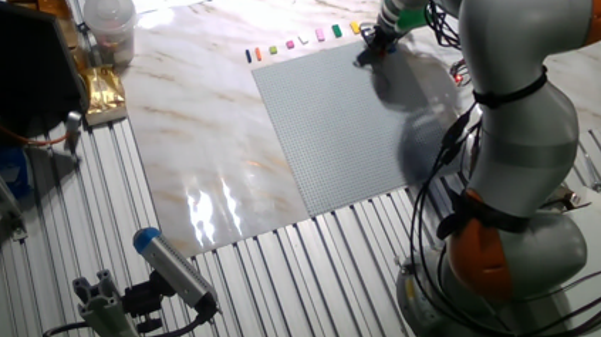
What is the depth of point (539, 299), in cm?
97.4
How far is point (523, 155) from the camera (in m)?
0.91
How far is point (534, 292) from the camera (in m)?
0.96
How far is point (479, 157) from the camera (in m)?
0.98
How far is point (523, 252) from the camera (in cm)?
94.7
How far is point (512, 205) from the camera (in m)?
0.93
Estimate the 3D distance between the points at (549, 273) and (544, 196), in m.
0.12
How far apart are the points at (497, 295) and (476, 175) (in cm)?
18.1
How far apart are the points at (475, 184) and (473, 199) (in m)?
0.02
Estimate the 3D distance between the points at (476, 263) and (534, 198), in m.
0.13
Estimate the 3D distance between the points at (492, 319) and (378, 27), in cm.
67.4
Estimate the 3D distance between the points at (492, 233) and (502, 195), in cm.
5.9
